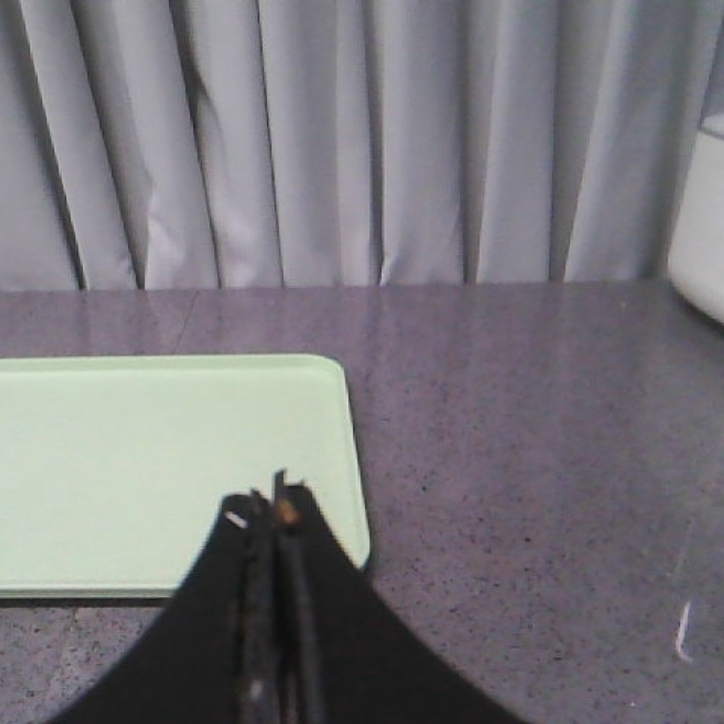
> How much more forward travel do the fingers need to be level with the tray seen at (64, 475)?
A: 47 inches B: 24 inches C: 92 inches D: 12 inches
D
> left or right for the tray
A: right B: left
B
